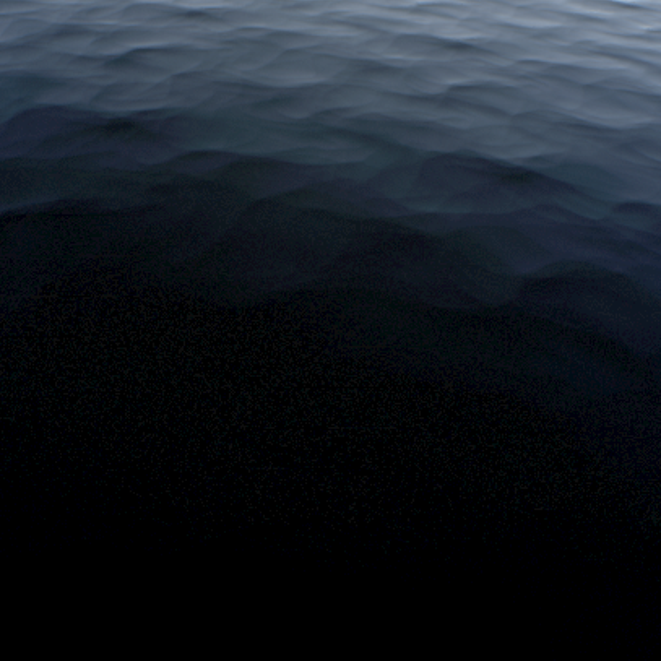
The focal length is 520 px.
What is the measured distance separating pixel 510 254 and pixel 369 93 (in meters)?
16.4

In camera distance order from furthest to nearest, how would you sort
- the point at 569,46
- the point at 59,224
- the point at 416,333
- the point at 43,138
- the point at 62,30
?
the point at 569,46 → the point at 62,30 → the point at 43,138 → the point at 59,224 → the point at 416,333

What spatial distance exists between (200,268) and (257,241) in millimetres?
2847

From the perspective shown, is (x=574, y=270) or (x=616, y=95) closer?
(x=574, y=270)

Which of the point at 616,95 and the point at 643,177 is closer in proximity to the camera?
the point at 643,177

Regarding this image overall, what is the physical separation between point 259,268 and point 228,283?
146 centimetres

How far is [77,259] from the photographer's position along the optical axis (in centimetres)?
1777

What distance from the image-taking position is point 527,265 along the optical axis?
21.9 meters

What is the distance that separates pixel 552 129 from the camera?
32.9 m

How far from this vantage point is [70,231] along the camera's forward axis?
61.9 feet

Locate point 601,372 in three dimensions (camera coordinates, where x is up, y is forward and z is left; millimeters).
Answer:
(-1458, 17941, -8515)

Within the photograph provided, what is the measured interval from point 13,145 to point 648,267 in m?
27.7

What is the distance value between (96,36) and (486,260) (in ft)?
98.1

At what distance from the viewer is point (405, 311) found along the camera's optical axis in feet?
61.1

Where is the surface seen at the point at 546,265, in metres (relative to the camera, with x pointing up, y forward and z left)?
(2.42, 22.15, -8.26)

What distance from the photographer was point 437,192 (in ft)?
83.1

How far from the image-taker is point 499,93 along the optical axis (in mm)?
36224

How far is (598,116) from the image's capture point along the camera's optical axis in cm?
3548

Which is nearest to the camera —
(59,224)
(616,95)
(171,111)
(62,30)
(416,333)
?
(416,333)

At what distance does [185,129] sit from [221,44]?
1346 cm

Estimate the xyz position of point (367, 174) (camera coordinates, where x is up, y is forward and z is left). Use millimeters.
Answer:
(7154, 25621, -1521)

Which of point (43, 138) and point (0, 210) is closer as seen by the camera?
point (0, 210)

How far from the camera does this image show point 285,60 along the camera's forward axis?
117 feet
